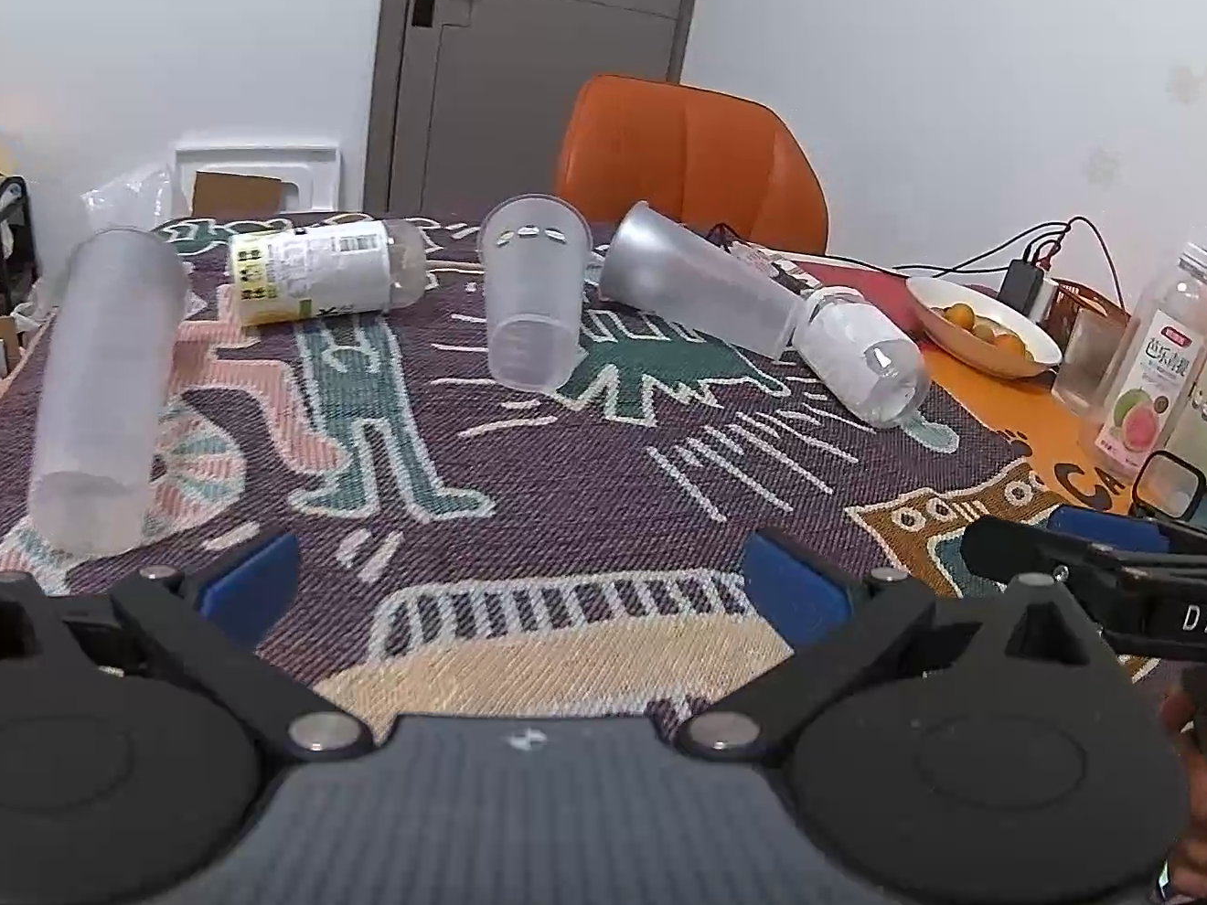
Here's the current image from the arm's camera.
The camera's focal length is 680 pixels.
true width of the labelled cup at column 534, row 239 - 0.06 m
required jaw opening for the labelled bottle at column 301, row 272 - 0.06 m
point-to-point distance the labelled cup at column 534, row 239–the labelled bottle at column 301, row 272 - 0.16 m
